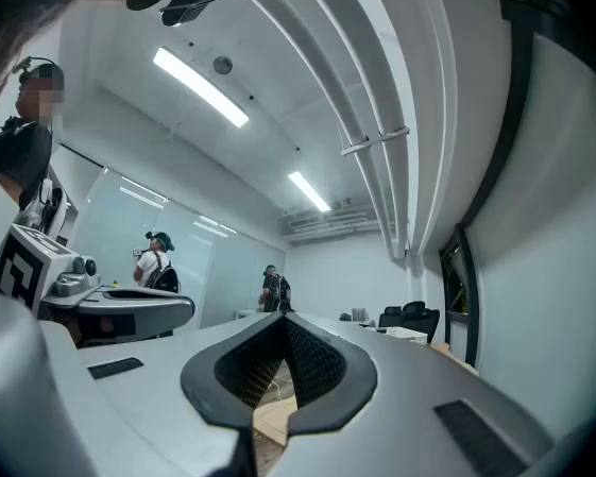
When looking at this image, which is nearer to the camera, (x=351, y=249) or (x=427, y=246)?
(x=427, y=246)

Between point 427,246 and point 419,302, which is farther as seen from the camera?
point 427,246

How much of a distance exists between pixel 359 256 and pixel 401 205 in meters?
2.456

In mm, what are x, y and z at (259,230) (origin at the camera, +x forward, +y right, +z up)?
(3815, -932, 205)

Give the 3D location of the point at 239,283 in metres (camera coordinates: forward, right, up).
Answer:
(3.147, -1.209, -0.942)

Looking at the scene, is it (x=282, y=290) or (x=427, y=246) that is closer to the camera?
(x=427, y=246)

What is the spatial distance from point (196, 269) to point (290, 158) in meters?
2.578

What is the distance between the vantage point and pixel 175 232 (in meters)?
2.242

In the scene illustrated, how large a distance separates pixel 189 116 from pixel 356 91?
8.004ft

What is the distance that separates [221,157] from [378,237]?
12.565 feet

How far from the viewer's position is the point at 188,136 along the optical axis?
2159 millimetres

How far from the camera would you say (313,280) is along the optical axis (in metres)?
4.069

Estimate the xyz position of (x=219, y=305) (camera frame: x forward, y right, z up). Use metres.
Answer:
(2.688, -1.460, -1.277)

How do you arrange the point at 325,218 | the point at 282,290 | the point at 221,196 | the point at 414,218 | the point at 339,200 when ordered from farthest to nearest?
1. the point at 325,218
2. the point at 339,200
3. the point at 221,196
4. the point at 282,290
5. the point at 414,218

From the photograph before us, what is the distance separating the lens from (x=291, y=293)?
4232 mm

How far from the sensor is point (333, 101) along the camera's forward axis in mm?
655

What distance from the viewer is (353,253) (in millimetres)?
3810

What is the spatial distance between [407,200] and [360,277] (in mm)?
2571

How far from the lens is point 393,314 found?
255.4 cm

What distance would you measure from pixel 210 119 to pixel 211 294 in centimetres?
298.6

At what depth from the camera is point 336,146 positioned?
89.54 inches

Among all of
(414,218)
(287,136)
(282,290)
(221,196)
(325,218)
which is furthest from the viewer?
(325,218)

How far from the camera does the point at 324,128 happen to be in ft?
6.559
